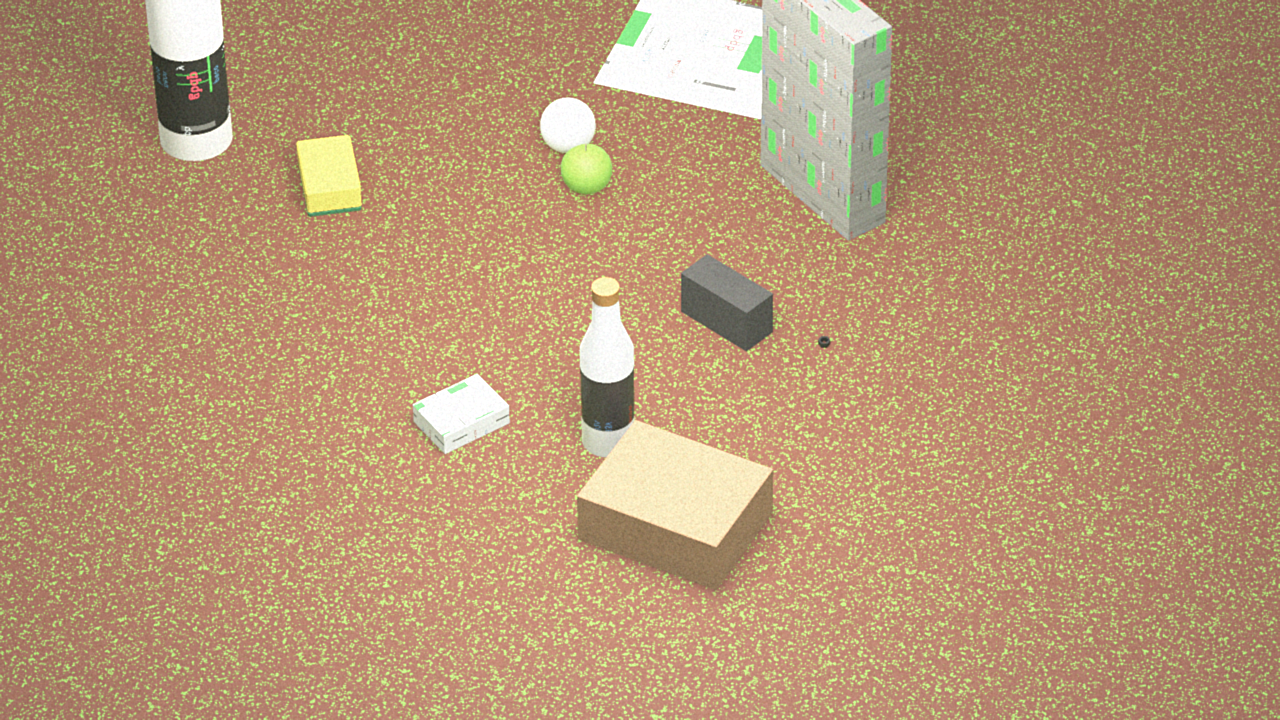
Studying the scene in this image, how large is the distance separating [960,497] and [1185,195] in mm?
594

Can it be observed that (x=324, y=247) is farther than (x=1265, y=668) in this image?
Yes

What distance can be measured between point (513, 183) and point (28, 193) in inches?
23.00

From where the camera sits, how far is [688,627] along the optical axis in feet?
16.129

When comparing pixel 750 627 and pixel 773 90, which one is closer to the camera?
pixel 750 627

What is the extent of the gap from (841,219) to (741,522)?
55.4cm

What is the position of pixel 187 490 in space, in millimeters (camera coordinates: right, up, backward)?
(-507, -146, -5081)

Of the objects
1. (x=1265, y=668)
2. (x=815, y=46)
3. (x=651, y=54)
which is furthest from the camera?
(x=651, y=54)

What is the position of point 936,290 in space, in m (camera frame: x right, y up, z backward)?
(0.348, 0.081, -5.316)

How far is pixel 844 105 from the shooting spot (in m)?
5.256

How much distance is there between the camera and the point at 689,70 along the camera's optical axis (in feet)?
18.445

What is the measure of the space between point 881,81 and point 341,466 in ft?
2.530

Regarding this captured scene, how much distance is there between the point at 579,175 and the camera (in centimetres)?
541.3

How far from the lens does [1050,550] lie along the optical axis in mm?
4997

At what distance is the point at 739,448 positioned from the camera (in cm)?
512.2

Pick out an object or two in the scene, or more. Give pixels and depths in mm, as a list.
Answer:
- bottle (606, 373): 5027 mm
- box (461, 414): 5127 mm

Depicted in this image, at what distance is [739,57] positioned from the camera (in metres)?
5.640

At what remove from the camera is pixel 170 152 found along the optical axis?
550.9cm
